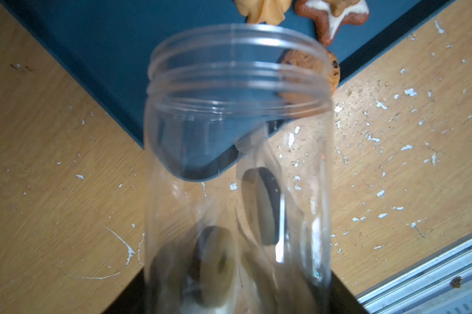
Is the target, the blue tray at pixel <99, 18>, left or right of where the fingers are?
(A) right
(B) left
(B) left
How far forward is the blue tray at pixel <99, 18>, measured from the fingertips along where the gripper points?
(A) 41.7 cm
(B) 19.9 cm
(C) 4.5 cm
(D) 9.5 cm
(D) 9.5 cm
